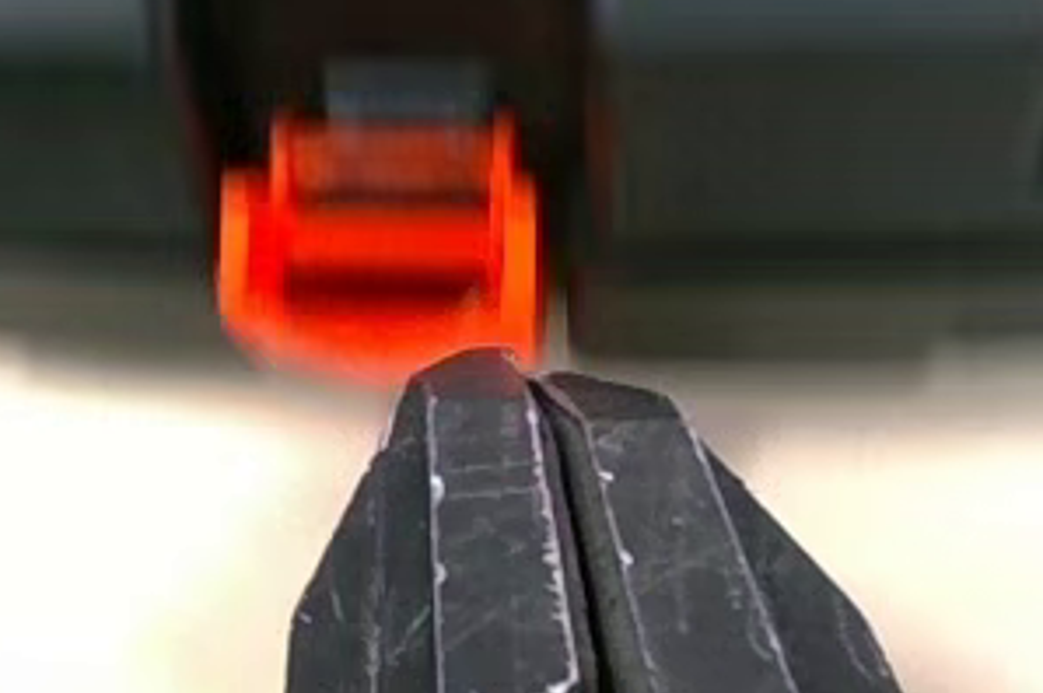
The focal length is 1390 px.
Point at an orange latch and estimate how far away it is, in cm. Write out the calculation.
Position in the image: (379, 246)
Edges: (222, 246), (537, 251)
Size in the image = sqrt((537 - 222)^2 + (251 - 246)^2) = 315 px
Actual size ≈ 2.9 cm
Depth = focal length * actual size / size in the image = 1390 * 2.9 / 315 = 12.8 cm
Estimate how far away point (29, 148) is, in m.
0.133
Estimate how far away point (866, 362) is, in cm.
15.0
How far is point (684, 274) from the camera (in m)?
0.136
